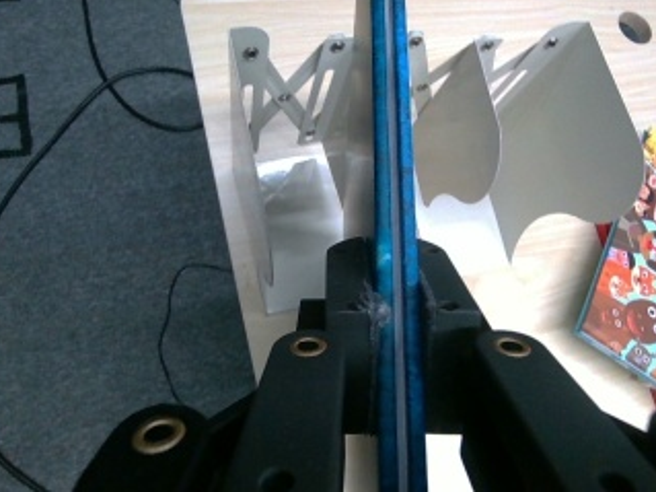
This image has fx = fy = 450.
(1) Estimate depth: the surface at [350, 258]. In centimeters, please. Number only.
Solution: 10.2
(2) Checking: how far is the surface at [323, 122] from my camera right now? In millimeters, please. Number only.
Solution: 368
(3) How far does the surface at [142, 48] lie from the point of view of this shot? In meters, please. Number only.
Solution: 1.136
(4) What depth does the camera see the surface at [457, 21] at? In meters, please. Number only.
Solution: 0.501
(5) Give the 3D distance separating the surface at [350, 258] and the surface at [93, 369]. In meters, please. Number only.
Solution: 0.997
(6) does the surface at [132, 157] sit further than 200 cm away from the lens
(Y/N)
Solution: N
